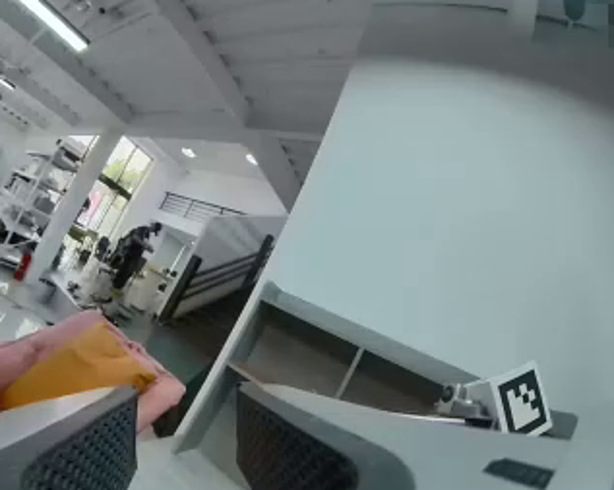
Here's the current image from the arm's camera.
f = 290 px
Operator: Seen from the camera, which is farther off, pixel (258, 93) or pixel (347, 241)?
Robot: Pixel (258, 93).
Operator: Measured from the camera, is pixel (378, 357) farther than pixel (413, 152)?
Robot: No.
Operator: How far does the camera sit from pixel (61, 336)?
Robot: 86.1cm.
